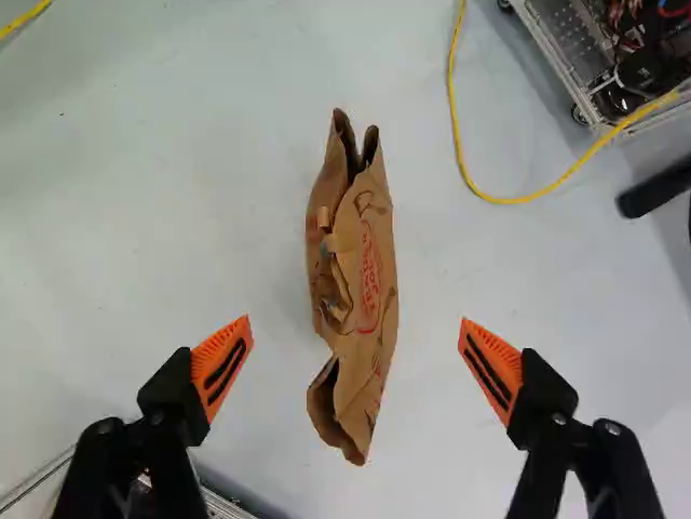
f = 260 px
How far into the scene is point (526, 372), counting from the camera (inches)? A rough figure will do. That's 5 inches.
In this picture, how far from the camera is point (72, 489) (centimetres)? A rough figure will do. It's roughly 8 centimetres from the lens.
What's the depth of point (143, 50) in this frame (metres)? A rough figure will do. Its depth is about 0.53 metres.
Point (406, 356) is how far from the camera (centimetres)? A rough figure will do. I'd estimate 61 centimetres.
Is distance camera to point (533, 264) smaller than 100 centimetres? Yes
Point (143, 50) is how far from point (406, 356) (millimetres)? 889 millimetres
